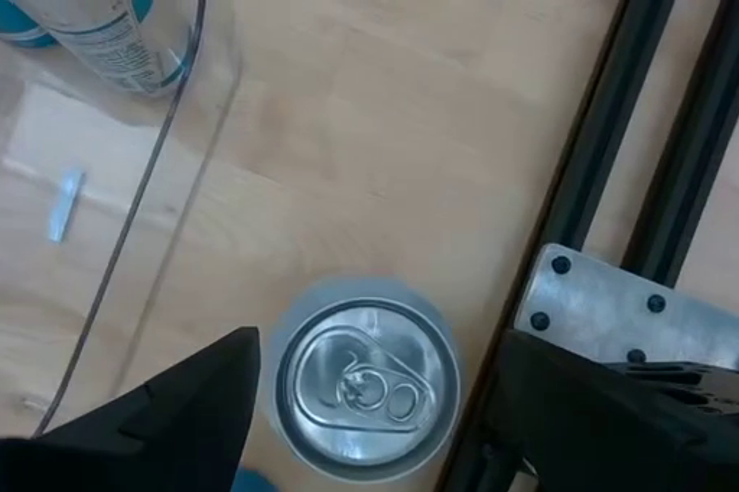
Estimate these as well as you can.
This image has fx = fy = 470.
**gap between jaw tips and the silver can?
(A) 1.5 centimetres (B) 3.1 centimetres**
(B)

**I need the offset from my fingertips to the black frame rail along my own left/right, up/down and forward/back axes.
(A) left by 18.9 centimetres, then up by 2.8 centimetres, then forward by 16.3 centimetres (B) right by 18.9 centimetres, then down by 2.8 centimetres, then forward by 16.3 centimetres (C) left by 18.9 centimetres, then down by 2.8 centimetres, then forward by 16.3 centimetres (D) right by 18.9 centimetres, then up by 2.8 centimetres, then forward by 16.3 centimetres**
(D)

